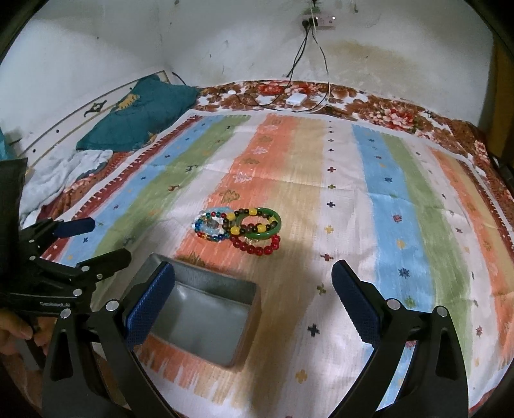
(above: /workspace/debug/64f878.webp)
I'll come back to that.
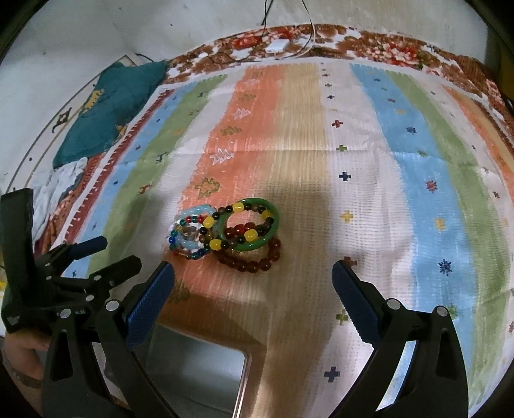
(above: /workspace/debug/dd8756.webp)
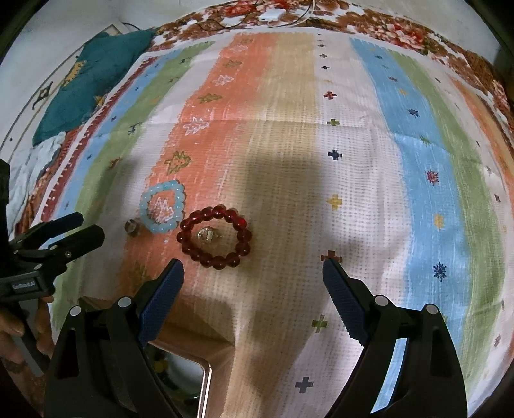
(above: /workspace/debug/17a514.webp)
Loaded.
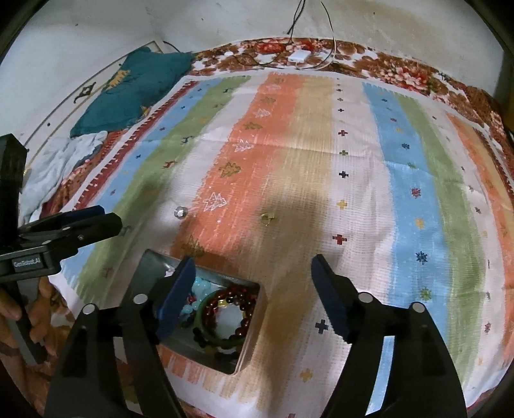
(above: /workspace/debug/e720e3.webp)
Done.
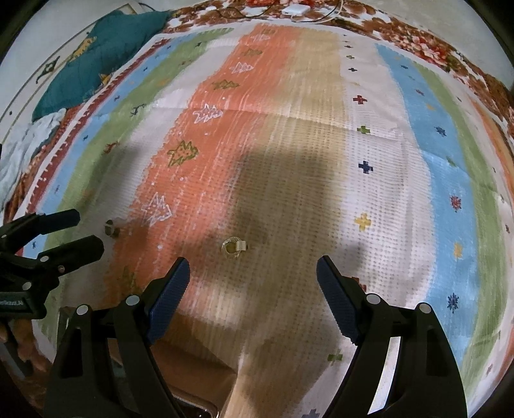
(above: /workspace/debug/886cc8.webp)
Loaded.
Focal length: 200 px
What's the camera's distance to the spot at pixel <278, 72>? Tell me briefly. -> Its depth is about 25.5 centimeters.
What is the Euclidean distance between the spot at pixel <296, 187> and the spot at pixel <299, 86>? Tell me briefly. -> About 17.0 centimeters apart.
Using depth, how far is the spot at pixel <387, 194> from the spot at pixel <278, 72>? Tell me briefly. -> The distance is about 24.2 centimeters.
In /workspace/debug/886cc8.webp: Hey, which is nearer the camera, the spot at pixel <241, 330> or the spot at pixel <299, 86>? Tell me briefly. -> The spot at pixel <241, 330> is the nearer one.
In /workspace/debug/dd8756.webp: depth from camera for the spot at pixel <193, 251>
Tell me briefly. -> 23.4 centimeters or so.
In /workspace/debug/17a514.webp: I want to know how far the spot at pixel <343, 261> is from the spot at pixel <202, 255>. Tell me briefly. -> About 13.3 centimeters, straight-line.
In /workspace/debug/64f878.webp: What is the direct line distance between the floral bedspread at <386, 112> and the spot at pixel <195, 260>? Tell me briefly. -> Close to 94.0 centimeters.
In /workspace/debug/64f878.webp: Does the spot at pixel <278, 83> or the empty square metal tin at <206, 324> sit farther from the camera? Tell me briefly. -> The spot at pixel <278, 83>.
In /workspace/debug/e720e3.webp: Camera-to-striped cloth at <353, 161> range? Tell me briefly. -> 31.1 centimeters from the camera.
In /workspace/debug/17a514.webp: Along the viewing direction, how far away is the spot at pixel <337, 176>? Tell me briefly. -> Close to 19.6 centimeters.
